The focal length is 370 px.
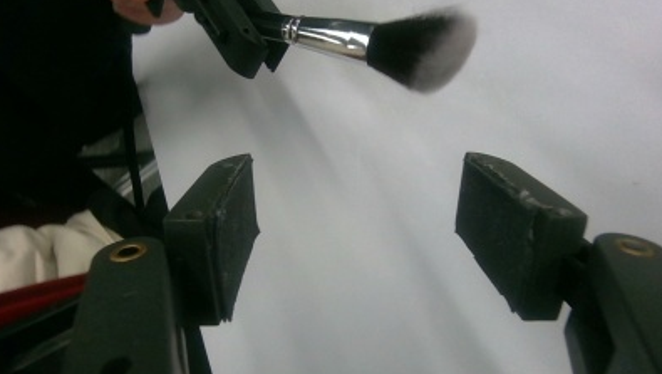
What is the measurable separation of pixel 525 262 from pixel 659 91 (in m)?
0.16

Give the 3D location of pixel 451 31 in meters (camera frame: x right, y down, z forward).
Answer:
(0.036, -0.047, 0.109)

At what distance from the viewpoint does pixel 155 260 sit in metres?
0.07

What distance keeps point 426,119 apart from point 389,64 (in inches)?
4.09

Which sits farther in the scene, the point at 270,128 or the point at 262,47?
the point at 270,128

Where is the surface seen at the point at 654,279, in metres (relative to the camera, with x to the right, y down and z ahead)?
(0.055, 0.016, 0.061)

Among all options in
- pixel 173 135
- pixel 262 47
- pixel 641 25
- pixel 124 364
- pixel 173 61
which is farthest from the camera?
pixel 173 61

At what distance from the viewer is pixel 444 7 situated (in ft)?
0.83

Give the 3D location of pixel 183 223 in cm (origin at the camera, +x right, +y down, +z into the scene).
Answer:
(-2.9, 0.7, 7.1)

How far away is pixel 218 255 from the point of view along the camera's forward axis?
2.93 inches

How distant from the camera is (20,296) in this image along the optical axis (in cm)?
21.2

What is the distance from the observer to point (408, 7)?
10.50 inches

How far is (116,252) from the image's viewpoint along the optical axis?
0.233ft

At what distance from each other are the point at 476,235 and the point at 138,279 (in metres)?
0.08

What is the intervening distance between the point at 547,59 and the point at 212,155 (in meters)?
0.23

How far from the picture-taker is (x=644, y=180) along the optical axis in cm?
16.2

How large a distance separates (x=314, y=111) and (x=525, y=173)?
18.7 centimetres

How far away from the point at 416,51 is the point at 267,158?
16.3 cm

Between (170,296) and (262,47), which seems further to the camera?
(262,47)

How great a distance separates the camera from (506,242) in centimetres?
8.4

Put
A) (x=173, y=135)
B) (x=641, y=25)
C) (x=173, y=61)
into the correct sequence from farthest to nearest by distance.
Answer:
(x=173, y=61), (x=173, y=135), (x=641, y=25)

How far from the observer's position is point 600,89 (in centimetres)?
18.7
